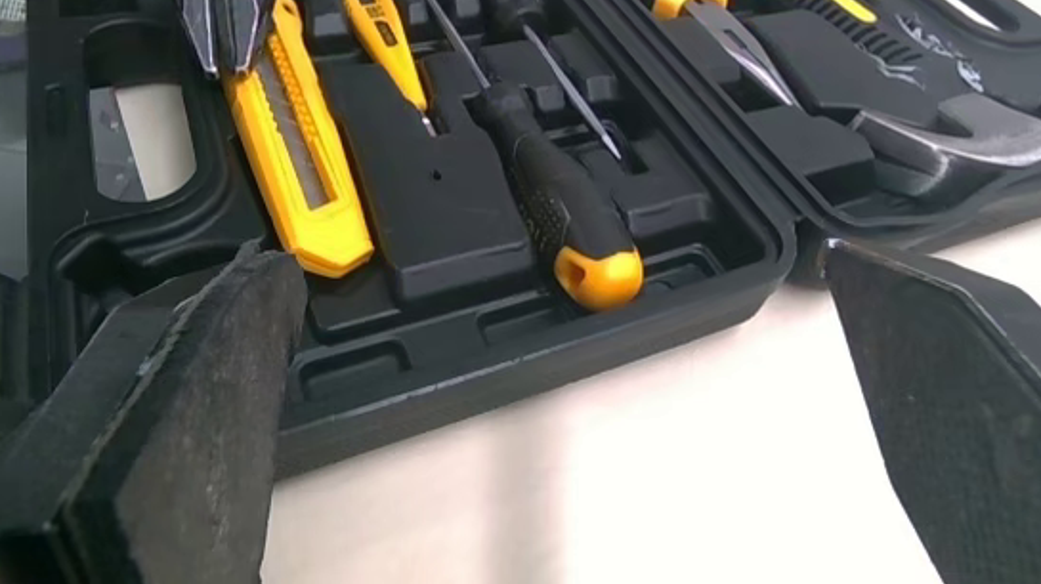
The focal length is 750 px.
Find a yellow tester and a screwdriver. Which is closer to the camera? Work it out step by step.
Yellow tester: pixel (281, 117), depth ≈ 22.4 cm
Screwdriver: pixel (579, 231), depth ≈ 20.2 cm
Depths: 20.2 < 22.4
Answer: screwdriver
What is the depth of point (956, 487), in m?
0.072
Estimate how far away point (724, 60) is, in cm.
27.5
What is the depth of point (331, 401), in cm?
16.0
